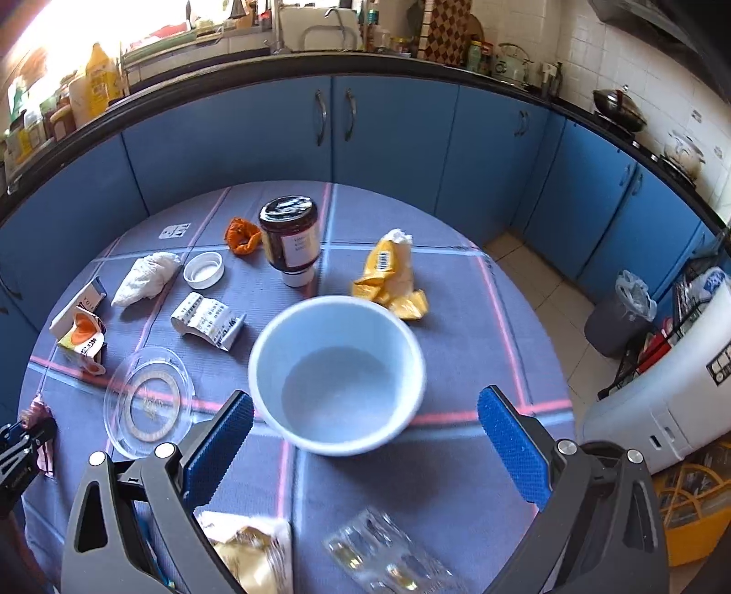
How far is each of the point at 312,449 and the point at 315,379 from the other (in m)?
0.07

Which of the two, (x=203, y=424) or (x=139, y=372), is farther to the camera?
(x=139, y=372)

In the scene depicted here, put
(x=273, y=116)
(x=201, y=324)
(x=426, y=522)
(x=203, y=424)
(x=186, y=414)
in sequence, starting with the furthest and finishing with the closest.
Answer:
(x=273, y=116) > (x=201, y=324) > (x=186, y=414) > (x=426, y=522) > (x=203, y=424)

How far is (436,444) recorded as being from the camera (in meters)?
0.16

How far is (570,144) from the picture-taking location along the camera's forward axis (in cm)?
80.5

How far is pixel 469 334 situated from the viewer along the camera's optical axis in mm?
208

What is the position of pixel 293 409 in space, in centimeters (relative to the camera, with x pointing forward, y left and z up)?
(16.7, 4.5, -6.2)

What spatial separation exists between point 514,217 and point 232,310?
1.47 metres

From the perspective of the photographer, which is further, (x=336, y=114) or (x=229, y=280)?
(x=336, y=114)

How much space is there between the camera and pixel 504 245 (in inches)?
50.54

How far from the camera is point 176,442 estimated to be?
14.1 centimetres

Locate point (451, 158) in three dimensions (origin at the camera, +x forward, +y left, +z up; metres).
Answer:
(0.701, -0.252, 0.442)

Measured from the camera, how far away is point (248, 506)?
0.409 feet

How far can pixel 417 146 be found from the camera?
60.6 centimetres

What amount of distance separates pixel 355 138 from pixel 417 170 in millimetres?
232

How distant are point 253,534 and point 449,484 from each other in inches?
4.51

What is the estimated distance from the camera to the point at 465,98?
1.813ft

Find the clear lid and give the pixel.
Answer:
(148, 401)

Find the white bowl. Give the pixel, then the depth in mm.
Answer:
[338,374], 184 mm
